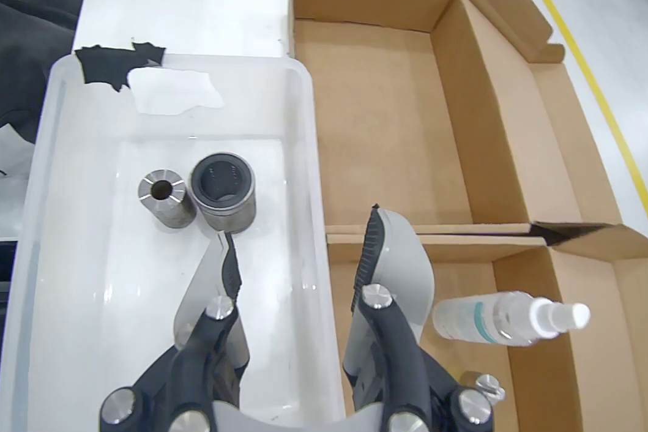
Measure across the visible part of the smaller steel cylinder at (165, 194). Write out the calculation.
Actual size ~ 5.7 cm
Opposite edges: (146, 175), (192, 221)
Size in pixels = sqrt((192 - 146)**2 + (221 - 175)**2) = 65 px
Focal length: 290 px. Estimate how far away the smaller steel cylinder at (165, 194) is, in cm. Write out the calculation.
Distance = focal length * actual size / size in pixels = 290 * 5.7 / 65 = 25.4 cm
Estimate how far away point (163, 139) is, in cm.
30.6
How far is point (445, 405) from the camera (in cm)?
7.0
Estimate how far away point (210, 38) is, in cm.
35.3
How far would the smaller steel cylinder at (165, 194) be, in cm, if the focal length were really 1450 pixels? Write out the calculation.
Distance = focal length * actual size / size in pixels = 1450 * 5.7 / 65 = 127.2 cm
